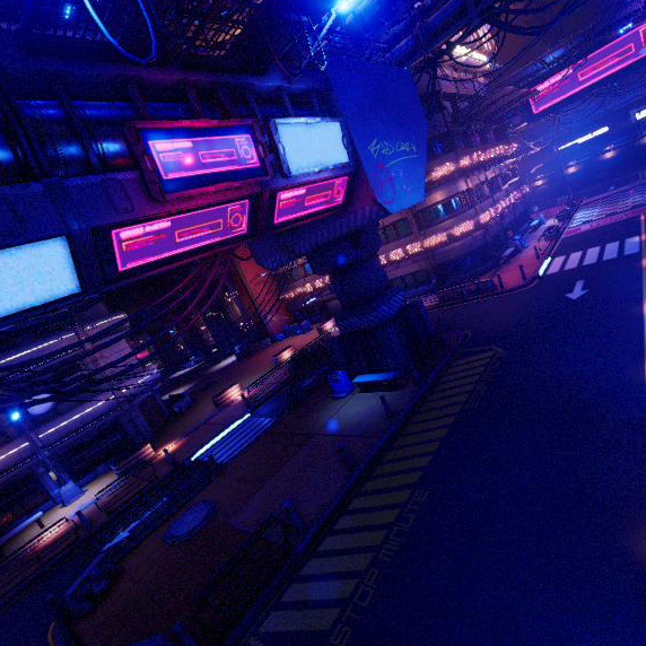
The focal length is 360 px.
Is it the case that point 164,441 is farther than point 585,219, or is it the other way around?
point 585,219

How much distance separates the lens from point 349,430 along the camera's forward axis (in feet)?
49.3

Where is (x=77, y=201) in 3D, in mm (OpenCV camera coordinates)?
(-4735, -2339, 7261)

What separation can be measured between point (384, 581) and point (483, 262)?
91.5 feet

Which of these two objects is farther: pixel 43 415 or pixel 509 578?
pixel 43 415

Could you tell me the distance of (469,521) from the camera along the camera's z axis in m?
8.57

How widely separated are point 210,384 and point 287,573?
27.8m

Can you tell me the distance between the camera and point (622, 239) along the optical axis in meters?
23.4

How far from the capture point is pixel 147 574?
39.2 ft

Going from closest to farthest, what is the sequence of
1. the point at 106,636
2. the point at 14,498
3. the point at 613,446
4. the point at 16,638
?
the point at 613,446 < the point at 106,636 < the point at 16,638 < the point at 14,498

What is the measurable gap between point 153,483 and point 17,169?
54.4 ft

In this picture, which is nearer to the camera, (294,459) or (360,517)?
(360,517)

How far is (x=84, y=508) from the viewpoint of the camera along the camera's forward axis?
19777mm

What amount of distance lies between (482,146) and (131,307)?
3618 centimetres

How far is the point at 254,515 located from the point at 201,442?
1043 cm

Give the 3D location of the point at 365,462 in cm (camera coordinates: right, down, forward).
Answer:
(150, 487, 1242)

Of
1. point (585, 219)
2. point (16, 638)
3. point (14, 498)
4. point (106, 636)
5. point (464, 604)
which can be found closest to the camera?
point (464, 604)

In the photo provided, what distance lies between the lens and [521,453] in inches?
388

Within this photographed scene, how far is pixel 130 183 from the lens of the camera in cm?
802

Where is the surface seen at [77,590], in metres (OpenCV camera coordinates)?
(-7.67, 8.39, 11.48)

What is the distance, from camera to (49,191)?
696 centimetres

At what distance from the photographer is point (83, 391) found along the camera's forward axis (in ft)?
25.8

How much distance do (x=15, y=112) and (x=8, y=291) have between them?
3.22 metres
